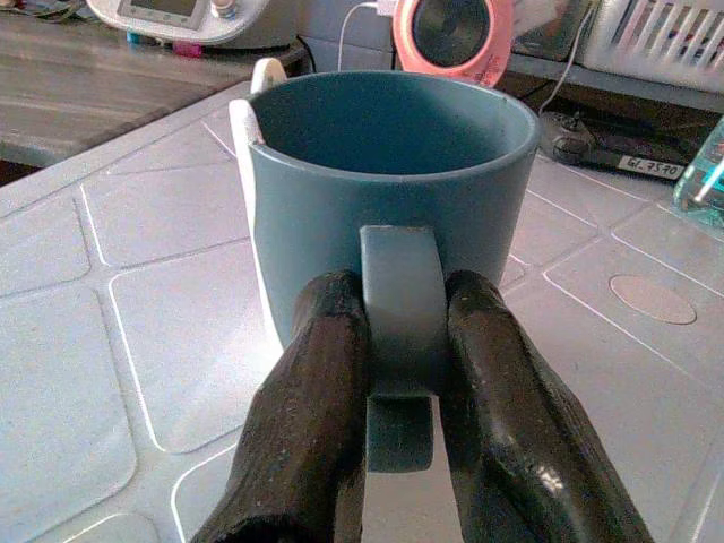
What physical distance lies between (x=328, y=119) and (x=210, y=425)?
0.355ft

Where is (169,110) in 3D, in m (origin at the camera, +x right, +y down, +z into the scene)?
(-0.167, -0.135, 0.395)

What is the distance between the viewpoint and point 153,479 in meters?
0.129

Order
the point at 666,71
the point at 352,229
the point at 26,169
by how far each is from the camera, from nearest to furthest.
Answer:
the point at 352,229, the point at 26,169, the point at 666,71

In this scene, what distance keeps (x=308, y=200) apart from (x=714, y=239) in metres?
0.360

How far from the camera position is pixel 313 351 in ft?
0.220

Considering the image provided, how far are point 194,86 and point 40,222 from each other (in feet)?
0.974

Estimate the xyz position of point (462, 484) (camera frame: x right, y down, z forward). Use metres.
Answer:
(0.015, 0.033, 0.069)

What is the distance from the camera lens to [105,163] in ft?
0.968

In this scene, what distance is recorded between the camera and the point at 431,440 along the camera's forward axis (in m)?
0.086

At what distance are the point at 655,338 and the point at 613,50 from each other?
415 millimetres

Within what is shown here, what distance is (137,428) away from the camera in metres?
0.142

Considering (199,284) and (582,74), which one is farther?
(582,74)

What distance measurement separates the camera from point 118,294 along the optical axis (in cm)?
19.8

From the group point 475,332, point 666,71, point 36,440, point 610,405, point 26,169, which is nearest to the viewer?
point 475,332

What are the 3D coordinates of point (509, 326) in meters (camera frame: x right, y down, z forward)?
(0.023, 0.009, 0.071)

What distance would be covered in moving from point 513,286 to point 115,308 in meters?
0.189

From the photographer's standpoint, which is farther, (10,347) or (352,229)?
(10,347)

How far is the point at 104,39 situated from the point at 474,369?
743 mm

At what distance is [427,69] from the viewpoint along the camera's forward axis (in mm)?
481

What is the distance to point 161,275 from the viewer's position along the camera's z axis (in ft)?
0.703

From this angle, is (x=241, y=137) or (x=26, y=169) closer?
(x=241, y=137)

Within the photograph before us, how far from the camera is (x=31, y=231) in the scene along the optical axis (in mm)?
228
